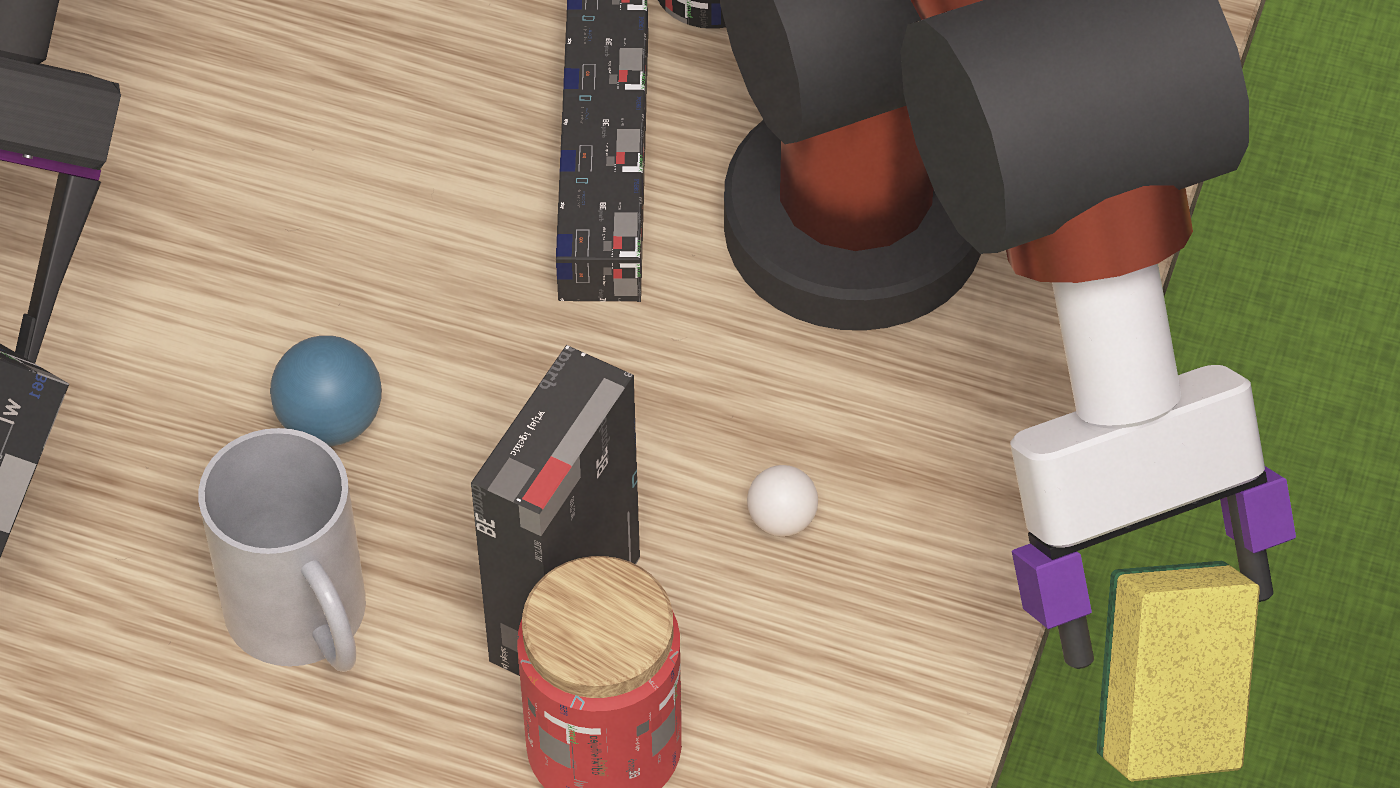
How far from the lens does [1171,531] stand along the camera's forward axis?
2708 mm

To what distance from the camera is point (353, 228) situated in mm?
1946

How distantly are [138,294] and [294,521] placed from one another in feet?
0.616

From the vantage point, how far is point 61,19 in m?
2.030

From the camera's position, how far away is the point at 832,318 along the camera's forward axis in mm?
1895

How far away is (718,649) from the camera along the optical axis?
1.796 metres

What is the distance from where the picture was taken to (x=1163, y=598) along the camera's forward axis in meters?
1.640

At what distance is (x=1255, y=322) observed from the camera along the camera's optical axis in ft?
9.241

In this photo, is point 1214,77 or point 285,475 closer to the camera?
point 1214,77

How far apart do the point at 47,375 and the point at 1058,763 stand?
43.90 inches

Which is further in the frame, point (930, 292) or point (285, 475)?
point (930, 292)

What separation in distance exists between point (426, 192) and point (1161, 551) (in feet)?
3.003

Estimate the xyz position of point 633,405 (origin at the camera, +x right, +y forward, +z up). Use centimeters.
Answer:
(-3.1, 171.2, -0.5)

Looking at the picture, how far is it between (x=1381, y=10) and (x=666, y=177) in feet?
3.939

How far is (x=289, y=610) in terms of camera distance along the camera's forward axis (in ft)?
5.738

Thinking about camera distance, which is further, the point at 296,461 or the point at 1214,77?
the point at 296,461

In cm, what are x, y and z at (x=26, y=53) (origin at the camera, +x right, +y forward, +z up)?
(-31.7, 170.6, 16.0)
